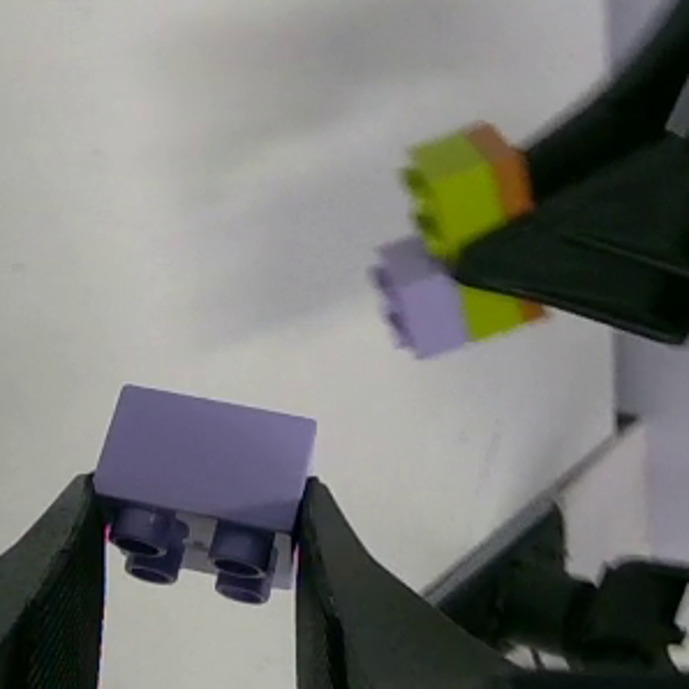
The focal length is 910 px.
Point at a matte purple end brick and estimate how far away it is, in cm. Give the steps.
Position in the image: (415, 285)
Edge pixels: (402, 242), (439, 354)
Size in pixels = √((439 − 402)² + (354 − 242)²) = 118 px
True size ≈ 3.9 cm
Distance from the camera = focal length × true size / size in pixels = 910 × 3.9 / 118 = 30.1 cm
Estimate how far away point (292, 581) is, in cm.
14.7
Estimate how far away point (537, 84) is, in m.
0.678
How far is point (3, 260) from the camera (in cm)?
36.7
